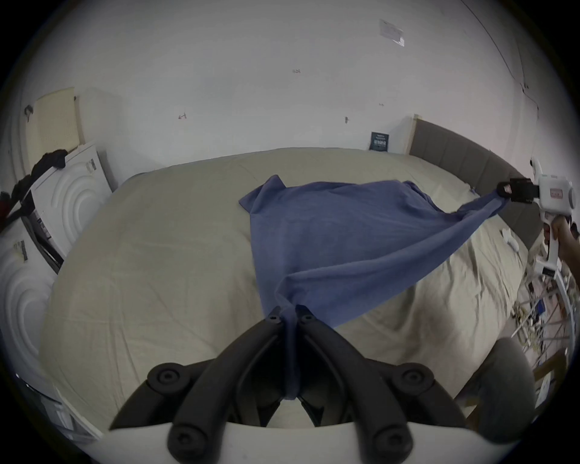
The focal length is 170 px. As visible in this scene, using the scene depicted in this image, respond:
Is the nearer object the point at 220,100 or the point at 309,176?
the point at 309,176

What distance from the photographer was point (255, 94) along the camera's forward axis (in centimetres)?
71.0

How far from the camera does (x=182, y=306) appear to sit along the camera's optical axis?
0.230m

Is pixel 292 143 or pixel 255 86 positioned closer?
pixel 255 86

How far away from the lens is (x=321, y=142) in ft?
3.207

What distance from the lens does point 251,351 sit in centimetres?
6.2

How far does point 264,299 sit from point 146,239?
346 mm

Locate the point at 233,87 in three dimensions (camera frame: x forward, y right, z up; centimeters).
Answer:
(65.7, -29.8, 76.1)

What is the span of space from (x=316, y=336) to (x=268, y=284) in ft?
0.640

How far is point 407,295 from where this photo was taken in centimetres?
24.7

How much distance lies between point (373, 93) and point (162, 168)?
1.383 metres

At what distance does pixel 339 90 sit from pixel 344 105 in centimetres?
10.1

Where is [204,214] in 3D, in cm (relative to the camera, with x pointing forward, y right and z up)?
(40.5, -22.1, 4.6)

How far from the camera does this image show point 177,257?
301mm

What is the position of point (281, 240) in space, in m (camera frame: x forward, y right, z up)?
(0.315, -0.016, -0.014)

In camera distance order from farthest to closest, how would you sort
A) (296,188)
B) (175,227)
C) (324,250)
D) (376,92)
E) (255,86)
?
1. (376,92)
2. (255,86)
3. (296,188)
4. (175,227)
5. (324,250)

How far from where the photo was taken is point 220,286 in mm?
263

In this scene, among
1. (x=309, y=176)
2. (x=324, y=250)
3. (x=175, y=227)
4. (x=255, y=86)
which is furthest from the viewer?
(x=255, y=86)

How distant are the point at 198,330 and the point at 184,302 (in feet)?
0.189

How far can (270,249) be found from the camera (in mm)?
306

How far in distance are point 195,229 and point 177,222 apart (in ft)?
0.255

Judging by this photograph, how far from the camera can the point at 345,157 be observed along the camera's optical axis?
0.795 meters

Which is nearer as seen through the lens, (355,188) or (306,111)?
(355,188)
